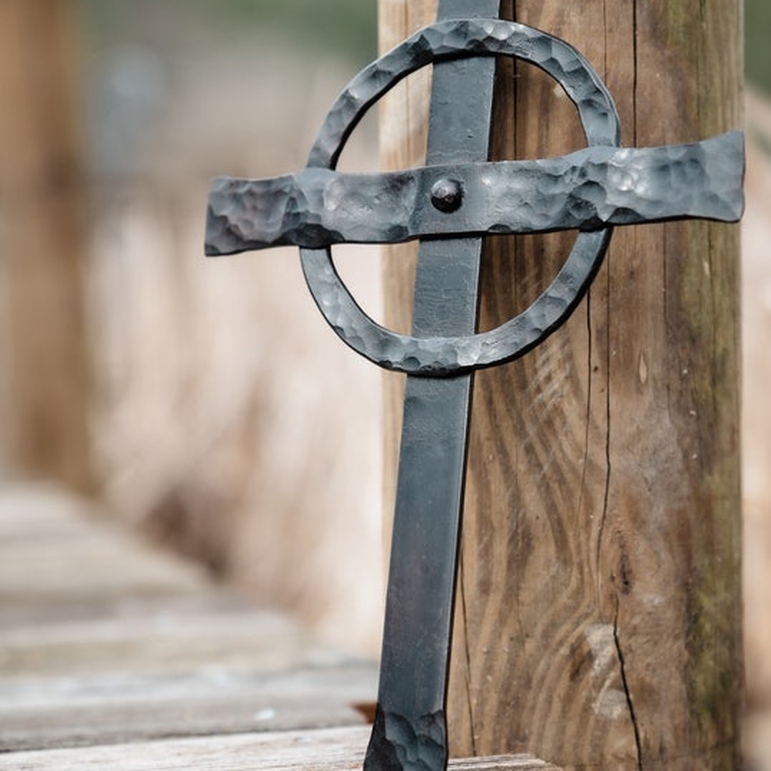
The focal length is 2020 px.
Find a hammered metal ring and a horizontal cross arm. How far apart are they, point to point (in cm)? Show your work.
Hammered metal ring: pixel (581, 251), depth ≈ 61.2 cm
Horizontal cross arm: pixel (482, 197), depth ≈ 62.9 cm
Difference in the image plane ≈ 3.4 cm
Depth difference = 62.9 − 61.2 = 1.7 cm
Total distance = √(difference in the image plane² + depth difference²) = √(3.4² + 1.7²) = 3.8 cm
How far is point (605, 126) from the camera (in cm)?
61.5
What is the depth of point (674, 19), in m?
0.654
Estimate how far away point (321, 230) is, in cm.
65.2
